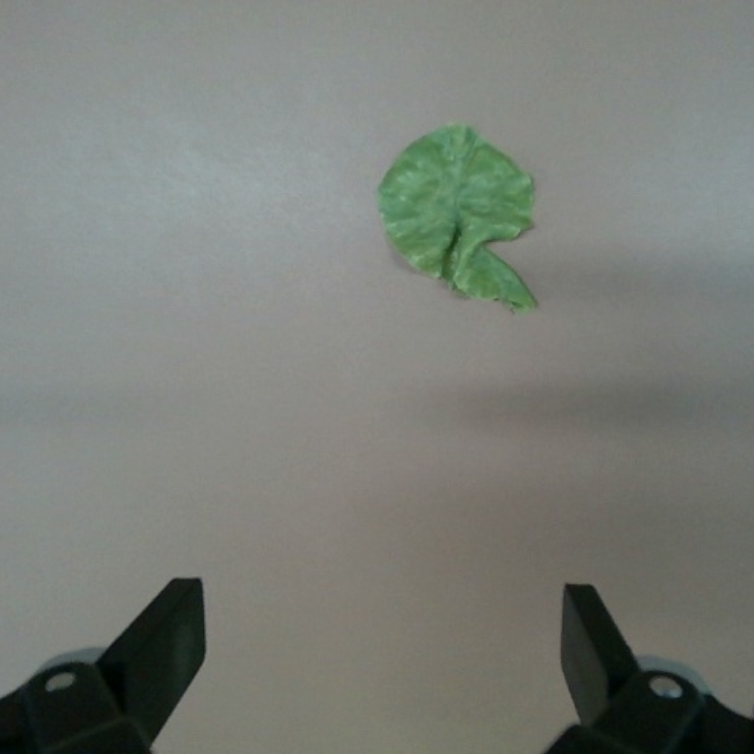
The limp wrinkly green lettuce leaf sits 348 mm from the gripper's fingertips.
